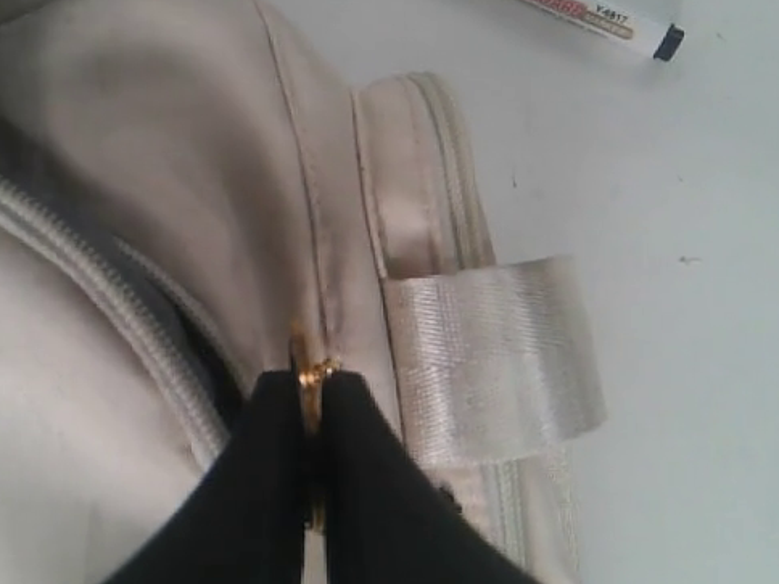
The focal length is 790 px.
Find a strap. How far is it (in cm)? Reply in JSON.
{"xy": [499, 385], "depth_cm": 15.9}
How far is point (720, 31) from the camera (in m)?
0.294
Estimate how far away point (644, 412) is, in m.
0.279
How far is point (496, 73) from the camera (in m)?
0.305
